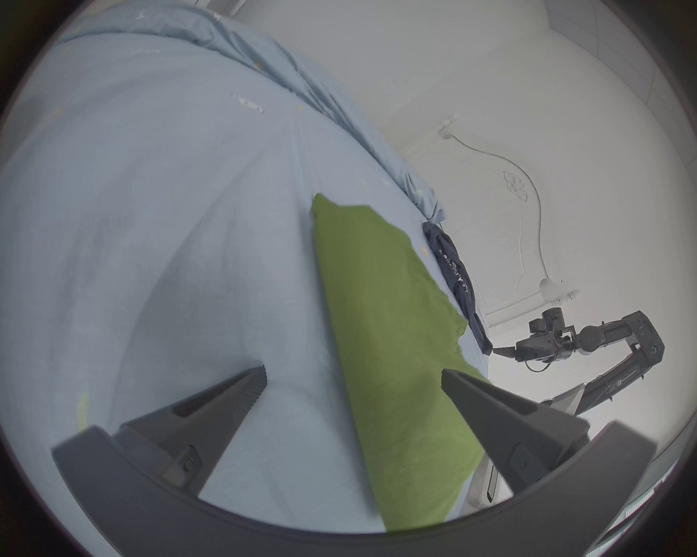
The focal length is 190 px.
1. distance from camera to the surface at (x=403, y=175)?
62.6 centimeters
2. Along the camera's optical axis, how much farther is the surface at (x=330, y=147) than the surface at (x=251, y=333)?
22.7 centimeters
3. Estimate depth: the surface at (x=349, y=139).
46.1 centimeters
